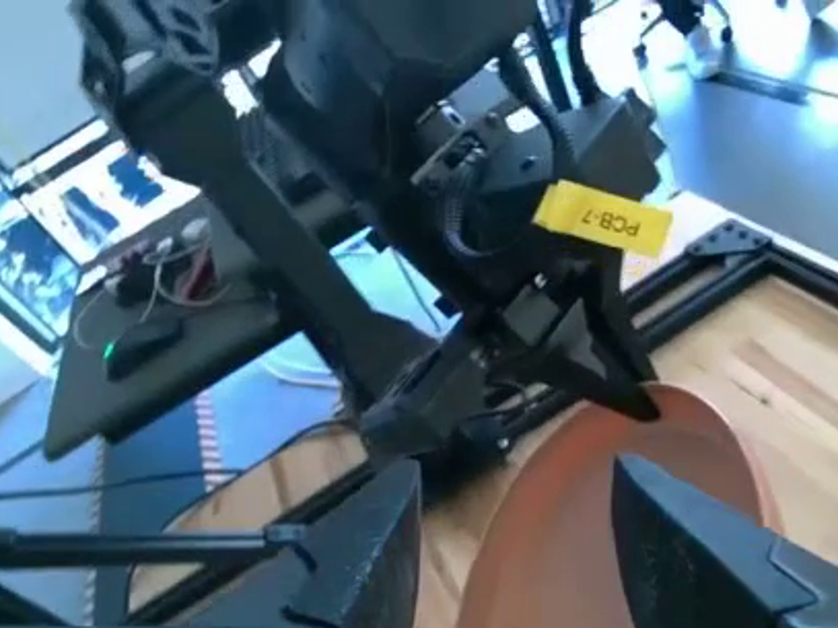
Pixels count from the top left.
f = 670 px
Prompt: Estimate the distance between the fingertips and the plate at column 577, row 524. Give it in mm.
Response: about 217 mm

